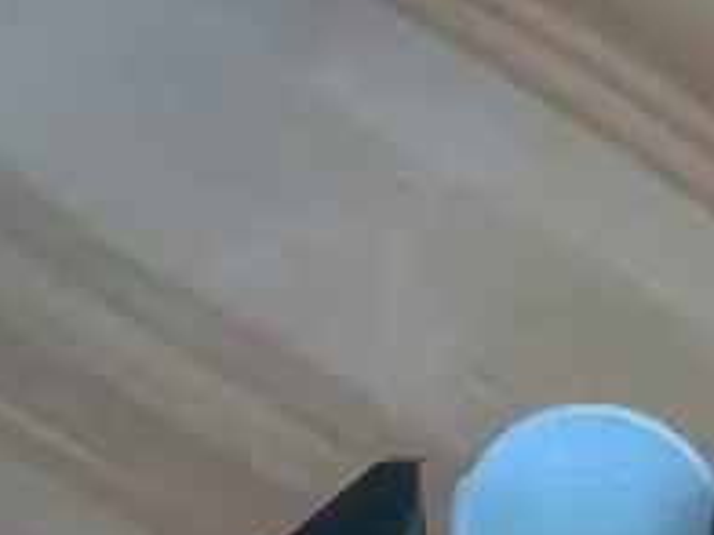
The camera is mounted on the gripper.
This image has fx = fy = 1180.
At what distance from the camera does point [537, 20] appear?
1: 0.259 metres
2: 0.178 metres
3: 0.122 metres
2
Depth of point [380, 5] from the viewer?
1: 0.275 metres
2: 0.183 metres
2
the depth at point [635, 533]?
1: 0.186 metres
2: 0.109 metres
2
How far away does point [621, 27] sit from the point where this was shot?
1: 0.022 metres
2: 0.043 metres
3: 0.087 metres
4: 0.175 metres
4
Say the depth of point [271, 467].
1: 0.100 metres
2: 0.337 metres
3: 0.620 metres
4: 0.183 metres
4
